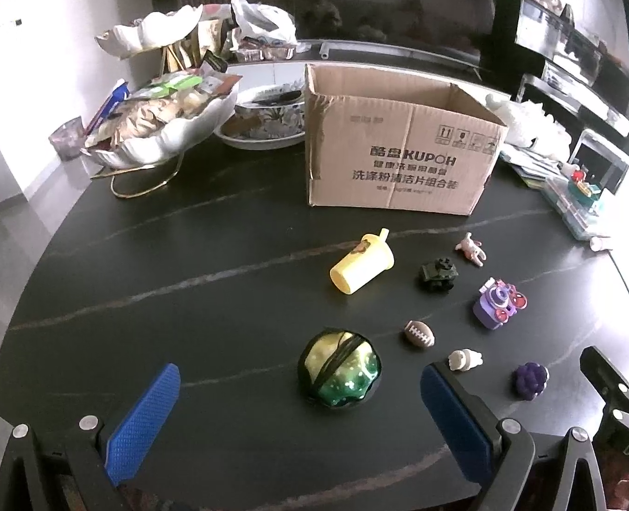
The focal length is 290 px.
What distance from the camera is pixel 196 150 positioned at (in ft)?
1.559

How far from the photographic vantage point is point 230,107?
0.377 metres

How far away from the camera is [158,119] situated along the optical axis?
303 millimetres

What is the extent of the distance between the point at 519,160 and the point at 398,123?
0.404m

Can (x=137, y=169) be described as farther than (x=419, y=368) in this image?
Yes

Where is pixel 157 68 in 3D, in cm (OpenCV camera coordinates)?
(-157.7, -201.3, 218.8)

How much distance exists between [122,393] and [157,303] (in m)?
0.103

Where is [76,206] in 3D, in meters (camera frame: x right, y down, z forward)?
(-0.433, -0.103, 0.387)

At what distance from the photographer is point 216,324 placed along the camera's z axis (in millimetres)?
256

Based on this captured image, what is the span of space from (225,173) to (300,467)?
399 mm

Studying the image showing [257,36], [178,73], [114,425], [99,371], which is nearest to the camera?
[114,425]

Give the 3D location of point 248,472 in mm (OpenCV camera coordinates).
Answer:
(-50, 168, 171)

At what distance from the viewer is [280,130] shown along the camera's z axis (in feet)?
1.492

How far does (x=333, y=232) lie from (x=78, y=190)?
5.896 ft

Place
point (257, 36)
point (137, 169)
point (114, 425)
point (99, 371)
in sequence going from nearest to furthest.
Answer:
point (114, 425) < point (99, 371) < point (137, 169) < point (257, 36)

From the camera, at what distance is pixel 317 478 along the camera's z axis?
171mm

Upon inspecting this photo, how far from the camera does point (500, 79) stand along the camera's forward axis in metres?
1.221

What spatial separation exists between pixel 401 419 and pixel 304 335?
0.116 m

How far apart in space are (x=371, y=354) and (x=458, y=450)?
123 millimetres

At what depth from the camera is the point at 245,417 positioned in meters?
0.202

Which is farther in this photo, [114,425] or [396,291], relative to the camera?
[396,291]

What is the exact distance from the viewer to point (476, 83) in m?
1.180

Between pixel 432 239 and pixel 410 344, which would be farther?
pixel 432 239
